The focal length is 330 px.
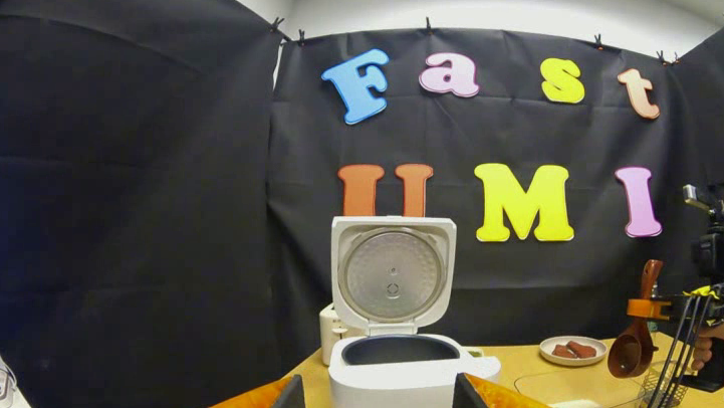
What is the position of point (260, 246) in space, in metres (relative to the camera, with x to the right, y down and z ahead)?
(-0.324, 0.147, 0.973)

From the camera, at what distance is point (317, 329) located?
3.121 ft

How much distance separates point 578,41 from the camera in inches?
37.51

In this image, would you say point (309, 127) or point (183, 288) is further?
point (309, 127)

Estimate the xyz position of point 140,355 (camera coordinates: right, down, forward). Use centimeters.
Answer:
(-55.4, 38.4, 55.2)

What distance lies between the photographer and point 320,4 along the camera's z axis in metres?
1.40

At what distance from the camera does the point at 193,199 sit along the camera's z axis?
784 mm

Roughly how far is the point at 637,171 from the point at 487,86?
63.4 cm

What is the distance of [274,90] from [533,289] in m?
1.21

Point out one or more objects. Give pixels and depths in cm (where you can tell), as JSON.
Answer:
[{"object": "wire chopstick holder", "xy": [664, 384]}, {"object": "white rice cooker", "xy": [394, 401], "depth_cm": 27.8}]

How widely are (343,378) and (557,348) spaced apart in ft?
2.14

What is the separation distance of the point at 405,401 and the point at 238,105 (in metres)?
1.01

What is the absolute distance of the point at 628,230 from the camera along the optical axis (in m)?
0.79

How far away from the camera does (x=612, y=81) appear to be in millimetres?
875

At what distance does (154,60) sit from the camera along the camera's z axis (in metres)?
0.66

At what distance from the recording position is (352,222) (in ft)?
1.72
